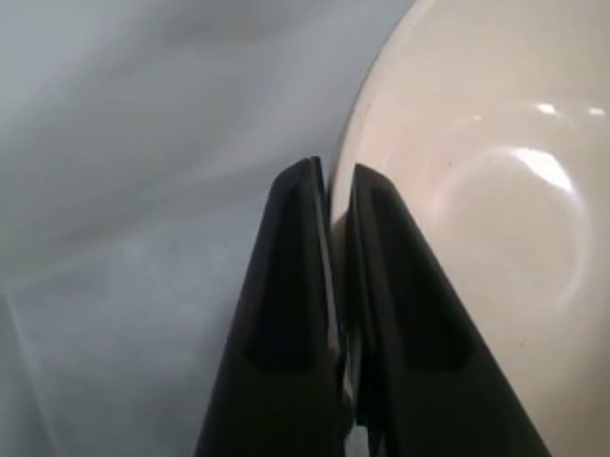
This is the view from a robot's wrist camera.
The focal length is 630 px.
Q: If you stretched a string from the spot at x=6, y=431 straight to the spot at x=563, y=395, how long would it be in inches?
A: 25.8 inches
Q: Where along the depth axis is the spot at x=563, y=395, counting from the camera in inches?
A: 5.9 inches
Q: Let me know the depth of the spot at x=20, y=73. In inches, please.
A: 9.2 inches
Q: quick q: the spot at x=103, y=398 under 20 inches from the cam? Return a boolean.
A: False
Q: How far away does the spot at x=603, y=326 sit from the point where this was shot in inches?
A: 6.1 inches
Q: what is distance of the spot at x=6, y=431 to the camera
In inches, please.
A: 25.8 inches
